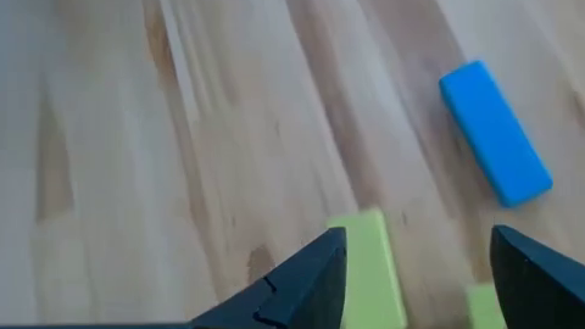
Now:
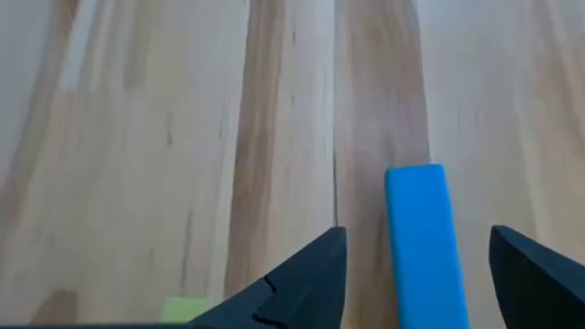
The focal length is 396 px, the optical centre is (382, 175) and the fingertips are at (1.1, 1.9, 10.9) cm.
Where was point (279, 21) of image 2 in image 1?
[312, 7]
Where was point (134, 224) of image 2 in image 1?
[281, 191]
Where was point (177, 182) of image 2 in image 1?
[294, 152]
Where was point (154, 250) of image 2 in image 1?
[301, 204]
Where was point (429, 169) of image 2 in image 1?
[472, 69]
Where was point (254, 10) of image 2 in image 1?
[290, 7]
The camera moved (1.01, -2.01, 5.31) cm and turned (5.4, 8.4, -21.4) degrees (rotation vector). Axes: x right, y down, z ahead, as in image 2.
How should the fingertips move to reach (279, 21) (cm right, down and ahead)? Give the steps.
Match in image 1: (312, 7)
Lens distortion: small
With the camera's turn undone = (312, 7) rotated by (-5.4, -8.4, 21.4) degrees = (315, 21)
Disparity in x = 315 - 279 = 36 px
Pixels from centre = 315 - 382 = -67 px
Depth = (focal length * move right - pixels from centre * move ahead) / disparity = (396 * 1.01 - (-67) * 5.31) / 36 = (399.96 - (-355.77)) / 36 = 755.73 / 36 = 21.0 cm
Right of the camera = (x - centre x) * depth / focal length = (279 - 382) * 21.0 / 396 = -5.5 cm
Down from the camera = (y - centre y) * depth / focal length = (21 - 175) * 21.0 / 396 = -8.2 cm
Offset = (right, down, depth) - fingertips = (-5.5, -8.2, 21.0) - (1.1, 1.9, 10.9) = (-6.6, -10.1, 10.1) cm
Would the fingertips close on that exact spot? no
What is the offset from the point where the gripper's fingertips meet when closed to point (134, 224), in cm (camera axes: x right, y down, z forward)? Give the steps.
Match in image 1: (281, 191)
Lens distortion: small
With the camera's turn undone = (281, 191) rotated by (-5.4, -8.4, 21.4) degrees = (211, 178)
Disparity in x = 211 - 134 = 77 px
Pixels from centre = 211 - 382 = -171 px
Depth = (focal length * move right - pixels from centre * move ahead) / disparity = (396 * 1.01 - (-171) * 5.31) / 77 = (399.96 - (-908.01)) / 77 = 1307.97 / 77 = 17.0 cm
Right of the camera: about -10.8 cm
Down from the camera: about 2.1 cm
Offset = (right, down, depth) - fingertips = (-10.8, 2.1, 17.0) - (1.1, 1.9, 10.9) = (-11.9, 0.2, 6.1) cm
Would the fingertips close on that exact spot? no
